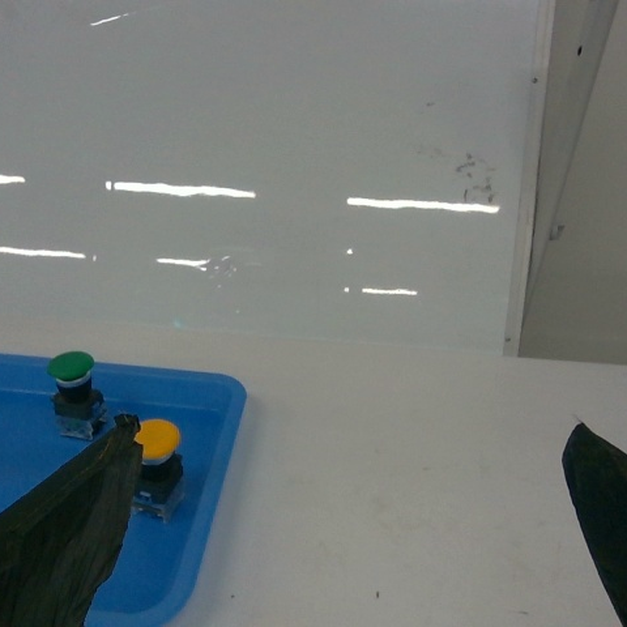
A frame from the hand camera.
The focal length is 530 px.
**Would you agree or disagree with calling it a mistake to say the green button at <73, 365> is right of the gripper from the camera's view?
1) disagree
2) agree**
2

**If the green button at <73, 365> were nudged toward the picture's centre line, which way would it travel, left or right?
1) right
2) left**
1

